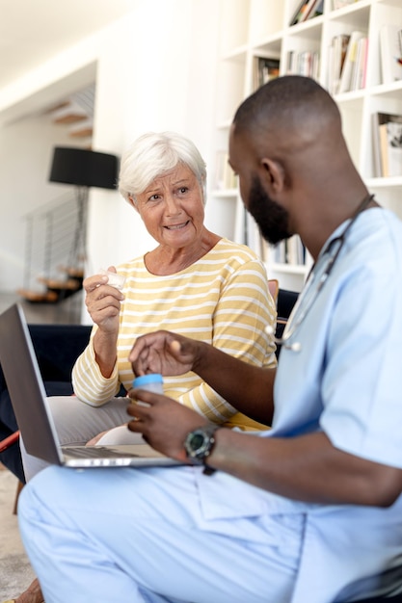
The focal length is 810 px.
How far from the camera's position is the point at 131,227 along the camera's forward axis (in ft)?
19.4

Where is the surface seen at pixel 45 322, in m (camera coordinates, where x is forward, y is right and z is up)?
(8.94, -1.71, -0.23)

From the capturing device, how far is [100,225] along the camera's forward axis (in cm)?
670

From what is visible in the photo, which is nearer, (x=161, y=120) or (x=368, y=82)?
(x=368, y=82)

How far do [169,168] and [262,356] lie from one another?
57 centimetres

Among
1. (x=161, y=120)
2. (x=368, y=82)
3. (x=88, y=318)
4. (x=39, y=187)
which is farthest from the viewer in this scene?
(x=39, y=187)

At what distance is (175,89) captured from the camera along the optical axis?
17.1 feet

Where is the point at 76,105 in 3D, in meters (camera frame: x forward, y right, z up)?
(11.85, -1.82, 2.87)

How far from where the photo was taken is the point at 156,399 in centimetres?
123

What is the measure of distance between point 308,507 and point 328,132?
552 mm

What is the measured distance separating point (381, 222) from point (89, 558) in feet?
2.16

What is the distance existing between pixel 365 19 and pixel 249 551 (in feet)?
11.0

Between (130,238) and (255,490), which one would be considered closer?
(255,490)

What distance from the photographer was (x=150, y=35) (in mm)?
5750

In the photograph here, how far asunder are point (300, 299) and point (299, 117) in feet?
0.93

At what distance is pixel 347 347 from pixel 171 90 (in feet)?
14.7

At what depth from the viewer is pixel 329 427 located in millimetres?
1062

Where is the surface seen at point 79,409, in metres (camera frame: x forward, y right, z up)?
(2.12, -0.32, -0.28)

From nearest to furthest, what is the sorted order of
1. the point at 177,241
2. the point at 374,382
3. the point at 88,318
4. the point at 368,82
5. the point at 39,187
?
the point at 374,382, the point at 177,241, the point at 368,82, the point at 88,318, the point at 39,187

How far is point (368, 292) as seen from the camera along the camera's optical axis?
3.53 ft

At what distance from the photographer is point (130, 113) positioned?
6082 mm

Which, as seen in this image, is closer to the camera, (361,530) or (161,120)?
(361,530)

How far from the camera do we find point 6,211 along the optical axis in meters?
13.5
